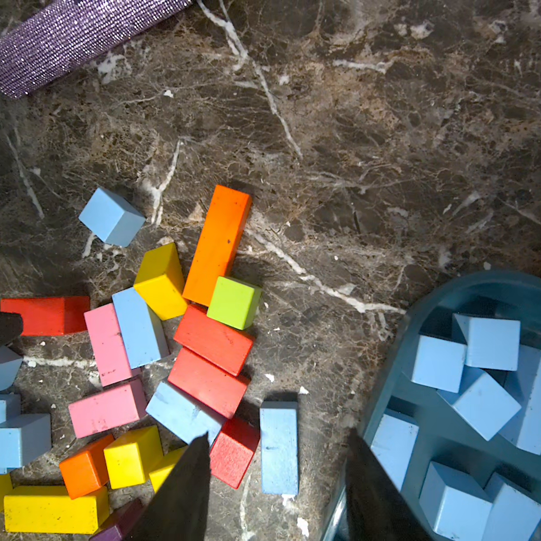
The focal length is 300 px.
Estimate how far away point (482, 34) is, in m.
0.228
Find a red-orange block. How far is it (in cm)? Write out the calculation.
Position in the image: (54, 314)
Edges: (44, 298), (46, 335)
Apparent span = √((46 - 44)² + (335 - 298)²) = 37 px
Physical span ≈ 2.8 cm
Depth = focal length · physical span / apparent span = 300 · 2.8 / 37 = 22.7 cm
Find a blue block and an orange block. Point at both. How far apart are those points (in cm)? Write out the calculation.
Blue block: pixel (279, 436), depth ≈ 23.0 cm
Orange block: pixel (231, 204), depth ≈ 23.9 cm
Offset across the image ≈ 17.1 cm
Depth offset = 23.9 - 23.0 = 0.9 cm
Distance = √(offset across the image² + depth offset²) = √(17.1² + 0.9²) = 17.1 cm
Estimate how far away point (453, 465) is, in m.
0.223
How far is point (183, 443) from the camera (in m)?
0.256
